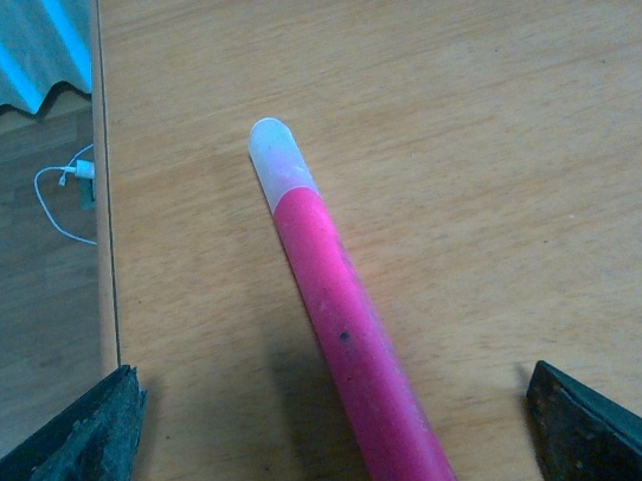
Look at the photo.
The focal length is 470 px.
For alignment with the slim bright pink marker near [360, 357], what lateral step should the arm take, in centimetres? right by 0.7 centimetres
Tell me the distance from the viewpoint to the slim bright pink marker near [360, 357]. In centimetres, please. about 10.2 centimetres
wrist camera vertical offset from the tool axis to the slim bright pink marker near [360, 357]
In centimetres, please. up by 0.3 centimetres
